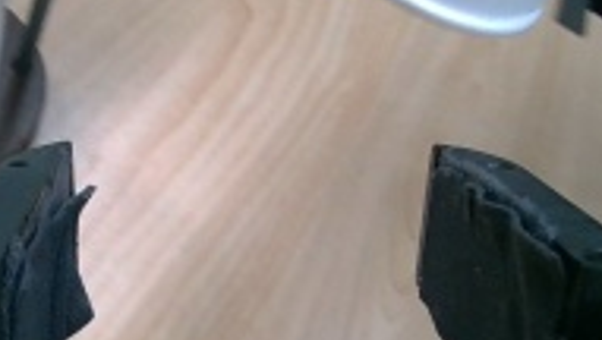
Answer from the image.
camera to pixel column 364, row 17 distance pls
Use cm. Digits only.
38.3
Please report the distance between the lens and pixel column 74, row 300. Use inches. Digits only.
4.1
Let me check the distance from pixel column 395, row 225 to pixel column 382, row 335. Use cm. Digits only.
5.4
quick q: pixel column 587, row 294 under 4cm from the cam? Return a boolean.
False
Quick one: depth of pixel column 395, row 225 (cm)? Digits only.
30.5
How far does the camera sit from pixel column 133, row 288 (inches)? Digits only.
9.1
